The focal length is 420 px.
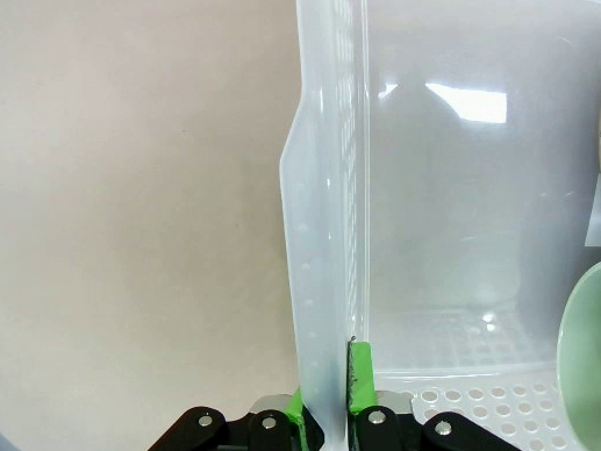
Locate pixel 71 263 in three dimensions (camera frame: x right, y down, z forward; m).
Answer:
(-0.149, 0.023, 0.245)

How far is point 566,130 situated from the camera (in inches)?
6.31

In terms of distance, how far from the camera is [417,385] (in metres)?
0.21

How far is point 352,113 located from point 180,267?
12.4 cm

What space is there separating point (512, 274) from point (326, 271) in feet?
0.44

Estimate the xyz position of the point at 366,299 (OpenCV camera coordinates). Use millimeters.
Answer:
(33, 37, 207)

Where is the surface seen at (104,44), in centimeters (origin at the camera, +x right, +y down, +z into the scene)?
(-10.2, -9.3, 18.7)

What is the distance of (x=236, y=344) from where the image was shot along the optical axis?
239 millimetres

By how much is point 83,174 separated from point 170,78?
80 millimetres

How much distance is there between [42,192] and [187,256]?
10.8 cm

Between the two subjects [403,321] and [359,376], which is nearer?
[359,376]

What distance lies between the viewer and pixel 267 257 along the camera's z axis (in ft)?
0.70

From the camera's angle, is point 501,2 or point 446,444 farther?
point 501,2

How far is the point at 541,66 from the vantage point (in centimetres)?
15.1

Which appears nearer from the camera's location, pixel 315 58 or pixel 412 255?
pixel 315 58

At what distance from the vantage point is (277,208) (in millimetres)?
202

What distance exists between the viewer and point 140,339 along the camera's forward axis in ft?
0.84

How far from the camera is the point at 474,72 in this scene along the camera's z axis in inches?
6.28

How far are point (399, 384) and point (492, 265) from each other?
3.30 inches

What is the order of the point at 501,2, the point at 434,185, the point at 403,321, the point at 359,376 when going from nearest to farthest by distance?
the point at 359,376
the point at 501,2
the point at 434,185
the point at 403,321

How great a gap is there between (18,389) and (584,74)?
0.50 metres

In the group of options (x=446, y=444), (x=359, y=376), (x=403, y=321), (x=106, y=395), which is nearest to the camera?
(x=446, y=444)

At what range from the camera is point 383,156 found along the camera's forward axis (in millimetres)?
180
